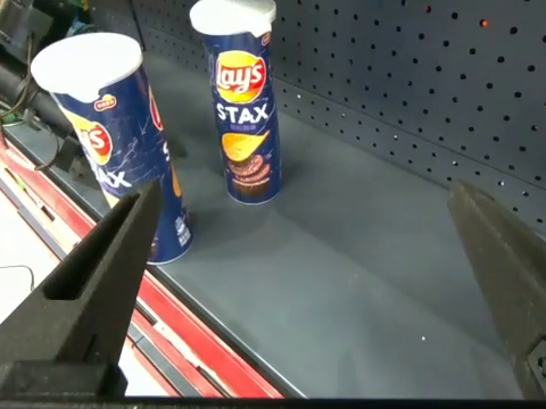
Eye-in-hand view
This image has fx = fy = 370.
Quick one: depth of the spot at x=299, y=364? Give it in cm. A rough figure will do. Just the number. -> 31
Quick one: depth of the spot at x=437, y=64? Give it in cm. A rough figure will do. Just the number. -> 36
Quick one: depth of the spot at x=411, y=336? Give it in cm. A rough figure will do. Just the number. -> 32
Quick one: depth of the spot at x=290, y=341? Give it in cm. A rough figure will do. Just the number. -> 32
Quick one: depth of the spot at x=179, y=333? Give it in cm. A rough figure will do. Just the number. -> 35
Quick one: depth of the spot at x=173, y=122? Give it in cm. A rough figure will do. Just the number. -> 55
